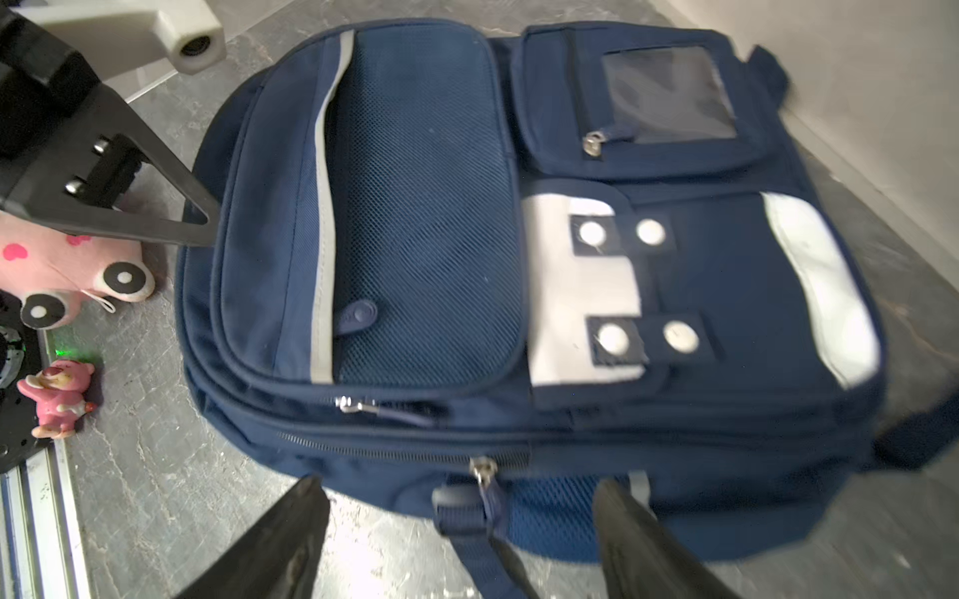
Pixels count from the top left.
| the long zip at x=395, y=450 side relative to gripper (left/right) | Left. |
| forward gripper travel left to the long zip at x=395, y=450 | 2 inches. |
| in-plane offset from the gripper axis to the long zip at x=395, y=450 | 1 inch to the left and 2 inches down. |
